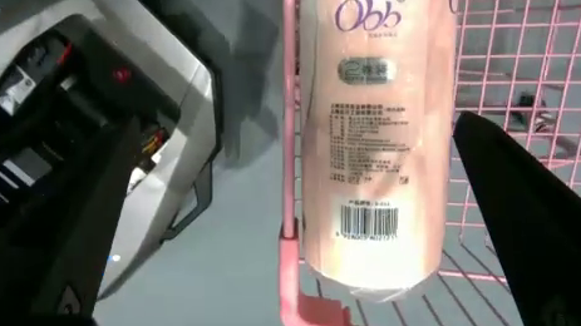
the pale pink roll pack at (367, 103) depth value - 8 inches
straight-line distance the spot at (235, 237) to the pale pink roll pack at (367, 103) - 36 inches
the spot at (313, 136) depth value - 8 inches
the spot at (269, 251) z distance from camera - 42 inches
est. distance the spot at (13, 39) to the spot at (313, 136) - 29 inches
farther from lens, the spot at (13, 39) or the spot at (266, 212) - The spot at (266, 212)
